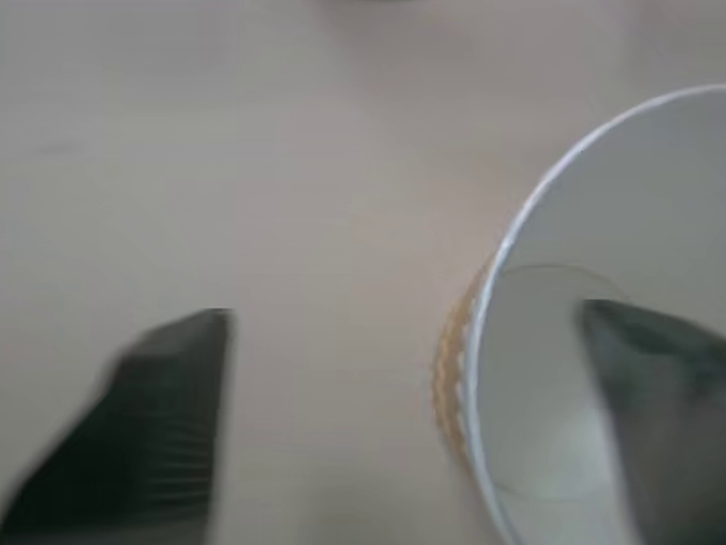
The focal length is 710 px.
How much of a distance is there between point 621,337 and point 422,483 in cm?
8.2

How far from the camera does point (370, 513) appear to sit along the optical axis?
0.512ft

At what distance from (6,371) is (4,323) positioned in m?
0.01

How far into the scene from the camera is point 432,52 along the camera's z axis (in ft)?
0.59

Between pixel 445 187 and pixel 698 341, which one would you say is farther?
pixel 445 187

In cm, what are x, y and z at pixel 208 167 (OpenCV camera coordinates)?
(-3.7, -2.5, 16.8)

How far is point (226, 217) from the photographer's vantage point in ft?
0.55

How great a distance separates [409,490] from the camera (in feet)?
0.52

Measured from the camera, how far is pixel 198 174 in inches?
6.61

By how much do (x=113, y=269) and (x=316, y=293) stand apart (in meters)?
0.05

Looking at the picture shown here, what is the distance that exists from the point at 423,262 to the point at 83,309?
0.263 ft

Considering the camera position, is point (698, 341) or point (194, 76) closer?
point (698, 341)

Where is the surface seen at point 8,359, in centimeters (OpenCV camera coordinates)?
(-8.1, 2.0, 15.8)

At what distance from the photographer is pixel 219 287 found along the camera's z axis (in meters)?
0.16

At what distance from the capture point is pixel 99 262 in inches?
6.40

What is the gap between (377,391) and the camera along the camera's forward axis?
0.533 feet

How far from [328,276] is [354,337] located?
0.02 m

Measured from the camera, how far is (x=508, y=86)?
0.589 ft

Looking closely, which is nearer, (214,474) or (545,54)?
(214,474)

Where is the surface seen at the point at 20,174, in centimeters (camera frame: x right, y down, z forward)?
(-8.1, -2.3, 16.3)

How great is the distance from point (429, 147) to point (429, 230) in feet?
0.07
